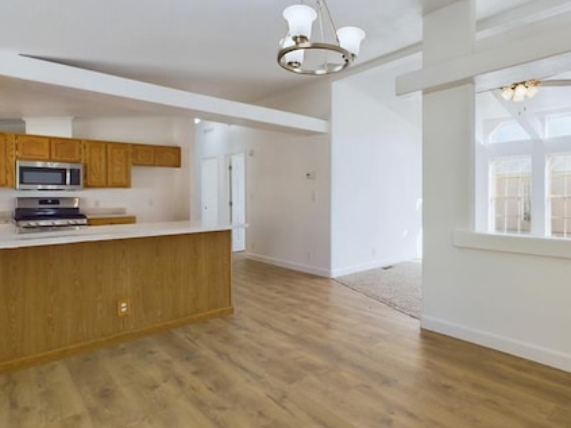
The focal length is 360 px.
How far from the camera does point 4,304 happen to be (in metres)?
2.96

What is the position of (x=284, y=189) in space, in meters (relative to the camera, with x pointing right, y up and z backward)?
(0.01, 0.42, -6.02)

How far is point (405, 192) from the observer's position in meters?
6.32

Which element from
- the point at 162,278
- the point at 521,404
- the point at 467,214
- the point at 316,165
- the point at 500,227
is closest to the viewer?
the point at 521,404

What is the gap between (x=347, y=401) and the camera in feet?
7.43

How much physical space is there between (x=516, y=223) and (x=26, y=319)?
7334mm

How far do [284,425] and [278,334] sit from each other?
4.22ft

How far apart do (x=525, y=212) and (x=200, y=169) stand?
21.3 ft

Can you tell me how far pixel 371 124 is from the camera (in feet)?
18.4

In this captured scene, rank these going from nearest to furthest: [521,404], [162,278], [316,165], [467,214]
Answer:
[521,404] < [467,214] < [162,278] < [316,165]

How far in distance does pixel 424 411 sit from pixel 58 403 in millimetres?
2175

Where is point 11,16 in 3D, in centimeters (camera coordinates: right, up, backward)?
(-211, 155, -300)

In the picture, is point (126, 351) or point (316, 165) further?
point (316, 165)

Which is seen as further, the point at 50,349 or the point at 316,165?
the point at 316,165

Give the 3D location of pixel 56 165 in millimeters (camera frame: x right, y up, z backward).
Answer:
(-3439, 776, -5973)

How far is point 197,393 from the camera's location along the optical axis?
2469 mm

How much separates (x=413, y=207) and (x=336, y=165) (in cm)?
216

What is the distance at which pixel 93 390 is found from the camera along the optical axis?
8.48 ft

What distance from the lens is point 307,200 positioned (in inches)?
219

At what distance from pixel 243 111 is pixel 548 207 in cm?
561

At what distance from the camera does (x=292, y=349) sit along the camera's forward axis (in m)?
3.04

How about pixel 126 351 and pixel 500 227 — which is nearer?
pixel 126 351

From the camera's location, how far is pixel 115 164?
6509 millimetres
